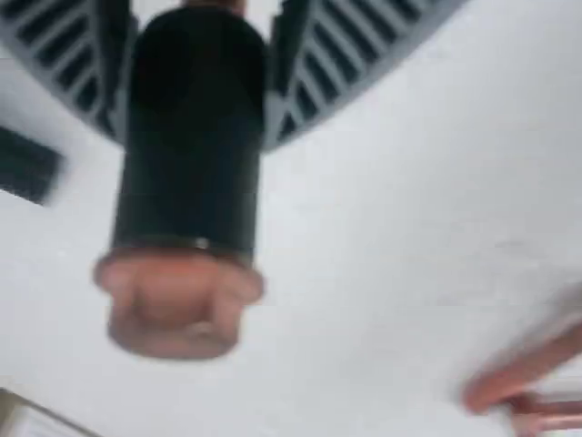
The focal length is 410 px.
Give me the depth of the point at x=203, y=40. Answer: 11.6 centimeters.
Along the viewing direction, how far away is the point at x=185, y=47? Answer: 11.5 centimeters.
How far is the point at x=171, y=287 from where the picture was taken? Answer: 9.5 centimeters.
Looking at this photo, what's the depth of the point at x=192, y=130? Answer: 10.4 centimeters.
Let me know the depth of the point at x=202, y=111. Answer: 10.7 centimeters.
depth of the point at x=188, y=279 Answer: 9.6 centimeters.
Could you estimate how far the point at x=157, y=239 is from the camera? Answer: 9.7 centimeters.
